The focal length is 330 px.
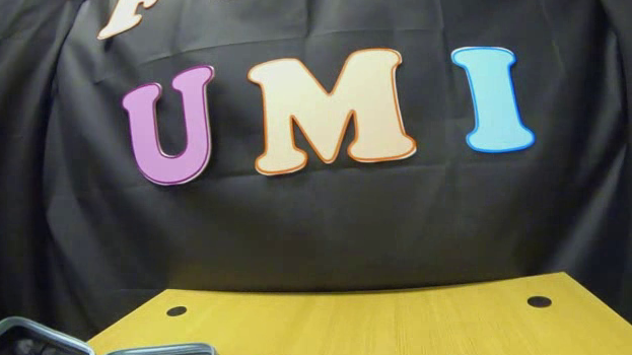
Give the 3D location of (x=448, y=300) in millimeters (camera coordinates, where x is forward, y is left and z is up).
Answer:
(635, -294, -308)

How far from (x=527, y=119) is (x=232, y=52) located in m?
0.787

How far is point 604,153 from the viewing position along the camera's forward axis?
621 millimetres

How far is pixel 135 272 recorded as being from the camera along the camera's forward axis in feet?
2.860

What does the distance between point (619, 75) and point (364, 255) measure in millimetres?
970

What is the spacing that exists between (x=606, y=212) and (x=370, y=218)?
65.8 cm

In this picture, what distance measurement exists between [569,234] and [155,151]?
114.2cm

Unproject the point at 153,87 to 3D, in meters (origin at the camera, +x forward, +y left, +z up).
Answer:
(0.830, 0.470, 0.306)

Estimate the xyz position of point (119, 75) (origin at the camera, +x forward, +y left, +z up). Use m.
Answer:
(0.878, 0.646, 0.398)

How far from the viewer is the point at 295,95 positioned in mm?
793

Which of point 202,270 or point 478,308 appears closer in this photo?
point 478,308

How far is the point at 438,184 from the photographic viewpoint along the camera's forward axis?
2.362ft

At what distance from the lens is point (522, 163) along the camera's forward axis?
2.218 ft

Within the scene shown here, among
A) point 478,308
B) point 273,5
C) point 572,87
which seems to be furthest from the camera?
point 273,5

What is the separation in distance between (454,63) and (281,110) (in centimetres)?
45.1

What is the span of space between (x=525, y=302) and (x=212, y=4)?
48.60 inches

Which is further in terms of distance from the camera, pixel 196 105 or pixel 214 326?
pixel 196 105

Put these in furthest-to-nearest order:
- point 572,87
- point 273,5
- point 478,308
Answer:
1. point 273,5
2. point 572,87
3. point 478,308

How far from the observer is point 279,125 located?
79.3 cm

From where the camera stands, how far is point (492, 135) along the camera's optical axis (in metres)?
0.693

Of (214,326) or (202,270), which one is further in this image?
(202,270)

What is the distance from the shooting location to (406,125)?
74.1 cm

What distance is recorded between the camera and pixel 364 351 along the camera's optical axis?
19.43 inches
